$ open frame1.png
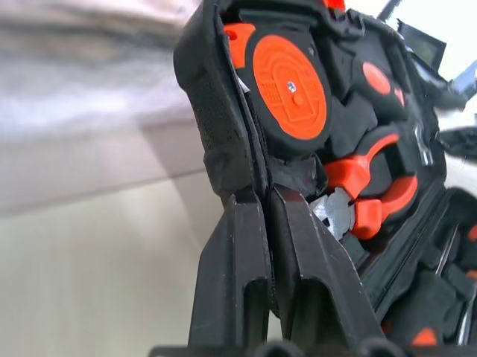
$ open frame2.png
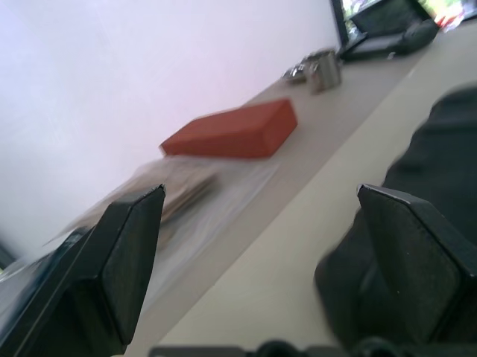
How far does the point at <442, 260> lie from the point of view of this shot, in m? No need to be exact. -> 0.06
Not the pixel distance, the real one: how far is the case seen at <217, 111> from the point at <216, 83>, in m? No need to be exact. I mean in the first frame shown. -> 0.01
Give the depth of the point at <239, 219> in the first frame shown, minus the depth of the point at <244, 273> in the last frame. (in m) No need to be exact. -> -0.17
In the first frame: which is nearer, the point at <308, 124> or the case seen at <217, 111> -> case seen at <217, 111>
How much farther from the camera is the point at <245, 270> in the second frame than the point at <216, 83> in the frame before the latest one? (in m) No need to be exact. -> 0.15
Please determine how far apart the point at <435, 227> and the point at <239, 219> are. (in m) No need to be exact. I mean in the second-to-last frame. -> 0.18
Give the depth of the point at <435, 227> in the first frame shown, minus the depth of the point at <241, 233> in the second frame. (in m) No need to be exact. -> -0.10
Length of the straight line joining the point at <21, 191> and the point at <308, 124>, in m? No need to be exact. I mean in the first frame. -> 0.12
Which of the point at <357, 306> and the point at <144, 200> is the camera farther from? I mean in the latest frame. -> point at <357, 306>
